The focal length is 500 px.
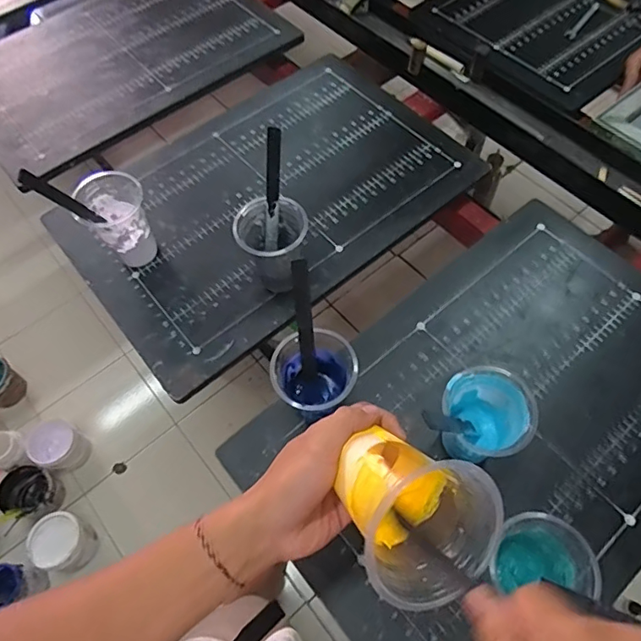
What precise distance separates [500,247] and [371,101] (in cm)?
35.3

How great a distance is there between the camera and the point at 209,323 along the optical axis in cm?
67.6

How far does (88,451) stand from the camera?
4.589ft

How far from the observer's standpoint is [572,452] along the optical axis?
0.57 meters

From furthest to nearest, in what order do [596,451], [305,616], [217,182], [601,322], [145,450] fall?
[145,450]
[305,616]
[217,182]
[601,322]
[596,451]

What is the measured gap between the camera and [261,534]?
0.34 m

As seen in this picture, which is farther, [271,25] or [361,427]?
[271,25]

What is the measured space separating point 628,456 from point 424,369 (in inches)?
9.80

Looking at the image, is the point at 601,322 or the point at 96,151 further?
the point at 96,151

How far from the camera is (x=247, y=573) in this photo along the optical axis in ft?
1.13

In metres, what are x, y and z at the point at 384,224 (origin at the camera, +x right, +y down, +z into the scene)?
(0.095, -0.142, 0.739)

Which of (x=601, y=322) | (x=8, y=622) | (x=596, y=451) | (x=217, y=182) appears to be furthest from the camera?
(x=217, y=182)

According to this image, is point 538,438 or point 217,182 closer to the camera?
point 538,438

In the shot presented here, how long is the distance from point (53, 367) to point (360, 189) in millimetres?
1379

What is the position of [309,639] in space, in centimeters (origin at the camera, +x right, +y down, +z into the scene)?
(-2.5, 74.6, 116.4)

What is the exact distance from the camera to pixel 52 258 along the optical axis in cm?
169.3

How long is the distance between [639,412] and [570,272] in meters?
0.20

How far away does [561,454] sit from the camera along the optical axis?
22.52 inches

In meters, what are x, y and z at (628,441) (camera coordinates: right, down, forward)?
(0.360, 0.142, 0.577)

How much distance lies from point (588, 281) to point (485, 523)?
49.3 centimetres

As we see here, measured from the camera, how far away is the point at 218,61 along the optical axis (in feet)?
3.02

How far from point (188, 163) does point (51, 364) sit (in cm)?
118.4

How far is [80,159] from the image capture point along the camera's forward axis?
831 mm
